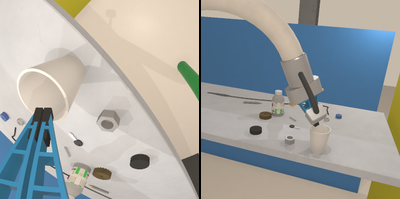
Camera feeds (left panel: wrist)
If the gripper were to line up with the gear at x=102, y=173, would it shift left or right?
right
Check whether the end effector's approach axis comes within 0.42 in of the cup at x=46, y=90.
no
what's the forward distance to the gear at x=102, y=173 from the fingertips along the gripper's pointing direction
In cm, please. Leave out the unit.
1.2
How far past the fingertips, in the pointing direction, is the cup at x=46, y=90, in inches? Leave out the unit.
2.2
